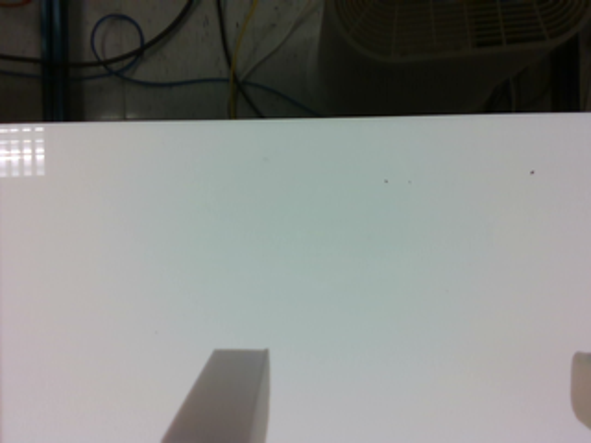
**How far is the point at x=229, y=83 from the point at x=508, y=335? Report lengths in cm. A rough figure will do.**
104

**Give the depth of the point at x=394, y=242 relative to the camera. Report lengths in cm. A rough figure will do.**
33

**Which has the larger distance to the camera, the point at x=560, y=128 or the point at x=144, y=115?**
point at x=144, y=115

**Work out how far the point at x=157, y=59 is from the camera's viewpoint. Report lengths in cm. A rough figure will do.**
127

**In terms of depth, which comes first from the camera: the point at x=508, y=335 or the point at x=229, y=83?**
point at x=508, y=335

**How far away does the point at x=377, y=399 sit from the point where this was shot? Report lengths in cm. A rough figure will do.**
33

